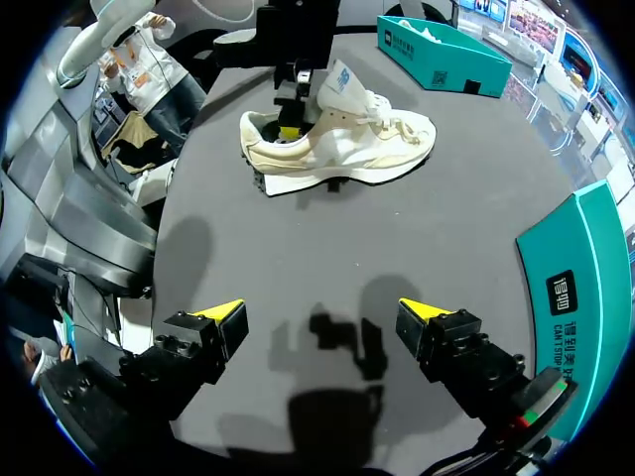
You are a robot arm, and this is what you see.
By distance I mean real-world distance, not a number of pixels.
- straight-line distance the spot at pixel [324, 156] to the spot at pixel [494, 268]: 11 inches.
- depth reading for the spot at pixel [494, 268]: 9 inches.
- the spot at pixel [462, 105] camera depth: 14 inches.
- the spot at pixel [357, 278] depth from viewpoint: 10 inches.
- the spot at pixel [262, 313] distance from viewpoint: 10 inches.
- camera range to the spot at pixel [346, 284]: 10 inches.
- distance camera to the spot at pixel [208, 104]: 19 inches.
